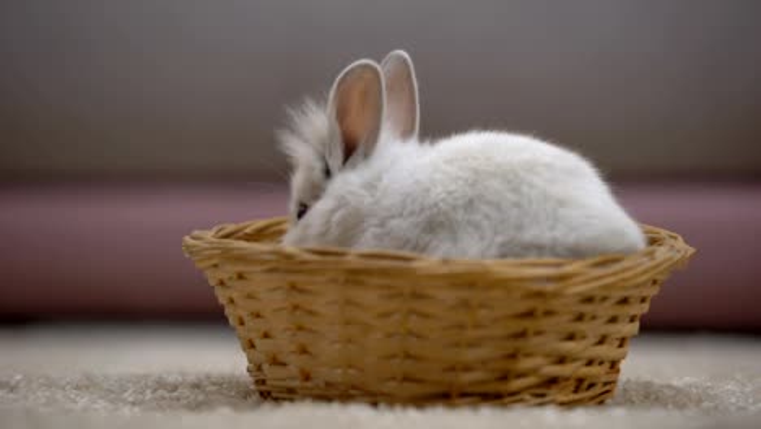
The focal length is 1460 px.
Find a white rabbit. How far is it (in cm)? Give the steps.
Location: (439, 181)
Endpoints: (280, 138), (641, 233)
Size in pixels = sqrt((641 - 280)^2 + (233 - 138)^2) = 373 px
Real size ≈ 19.1 cm
Depth = focal length * real size / size in pixels = 1460 * 19.1 / 373 = 74.8 cm
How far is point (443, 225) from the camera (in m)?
0.723
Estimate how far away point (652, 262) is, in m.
0.705
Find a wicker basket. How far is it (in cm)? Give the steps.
Location: (428, 320)
Endpoints: (228, 311), (638, 325)
Size in pixels = sqrt((638 - 228)^2 + (325 - 311)^2) = 410 px
Real size ≈ 19.3 cm
Depth = focal length * real size / size in pixels = 1460 * 19.3 / 410 = 68.7 cm
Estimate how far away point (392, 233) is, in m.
0.731
